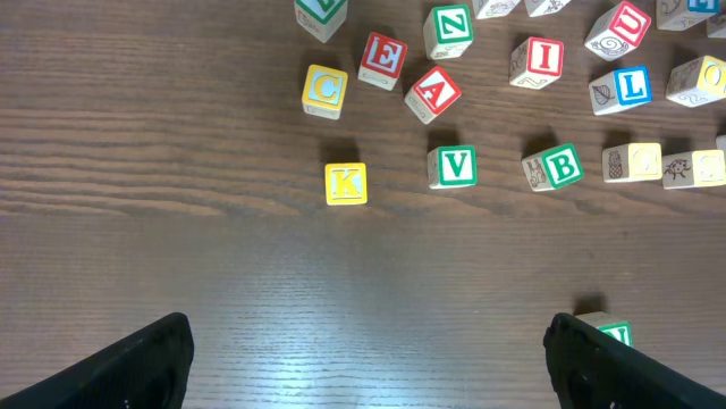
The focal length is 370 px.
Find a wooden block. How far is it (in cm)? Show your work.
Position in the image: (538, 56)
Edge pixels: (534, 89), (539, 38)
Size in the image = √((539 − 534)² + (89 − 38)²) = 51 px
True size ≈ 4.1 cm
Depth = focal length × true size ÷ size in the image = 370 × 4.1 ÷ 51 = 29.7 cm
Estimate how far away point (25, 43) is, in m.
0.282
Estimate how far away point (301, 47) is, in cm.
30.3
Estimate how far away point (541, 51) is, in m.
0.293
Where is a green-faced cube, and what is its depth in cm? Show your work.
Position in the image: (447, 27)
Edge pixels: (424, 34), (472, 29)
Size in the image = √((472 − 424)² + (34 − 29)²) = 48 px
True size ≈ 3.7 cm
Depth = focal length × true size ÷ size in the image = 370 × 3.7 ÷ 48 = 28.5 cm
